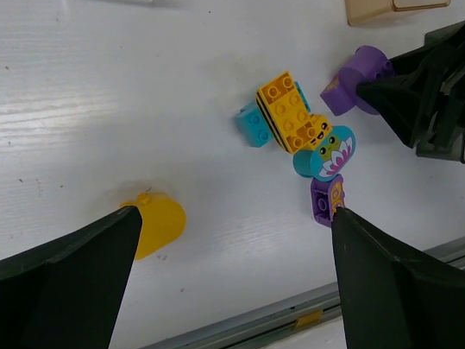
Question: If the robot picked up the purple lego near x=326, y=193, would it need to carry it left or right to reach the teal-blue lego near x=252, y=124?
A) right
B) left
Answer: B) left

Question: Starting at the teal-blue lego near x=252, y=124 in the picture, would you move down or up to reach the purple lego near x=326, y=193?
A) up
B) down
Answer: B) down

